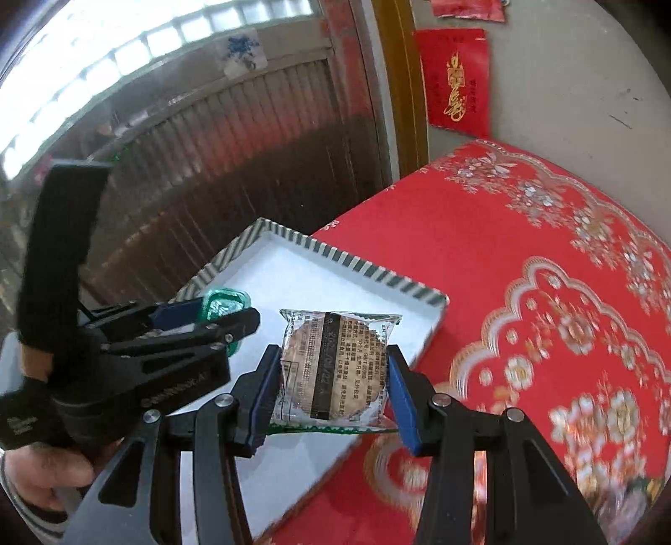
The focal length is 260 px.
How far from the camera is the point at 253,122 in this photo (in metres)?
0.366

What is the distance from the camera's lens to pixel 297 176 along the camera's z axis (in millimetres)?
486

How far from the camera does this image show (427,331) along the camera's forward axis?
193 mm

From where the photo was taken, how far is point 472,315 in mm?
198

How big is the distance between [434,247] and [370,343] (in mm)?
182

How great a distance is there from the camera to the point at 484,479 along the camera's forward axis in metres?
0.115

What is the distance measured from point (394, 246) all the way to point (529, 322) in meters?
0.159

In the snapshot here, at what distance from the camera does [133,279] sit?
1.213ft

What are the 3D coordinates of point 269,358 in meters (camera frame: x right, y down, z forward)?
(-0.025, 0.030, 0.098)

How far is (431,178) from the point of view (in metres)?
0.339

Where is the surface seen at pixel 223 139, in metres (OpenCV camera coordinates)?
(-0.182, -0.239, 0.353)

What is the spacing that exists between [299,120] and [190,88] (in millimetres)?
217

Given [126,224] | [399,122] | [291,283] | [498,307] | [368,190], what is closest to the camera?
[498,307]

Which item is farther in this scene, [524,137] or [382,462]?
[524,137]

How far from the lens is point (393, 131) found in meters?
0.523

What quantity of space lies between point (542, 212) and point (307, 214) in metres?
0.457

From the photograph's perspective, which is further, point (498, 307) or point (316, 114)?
point (316, 114)
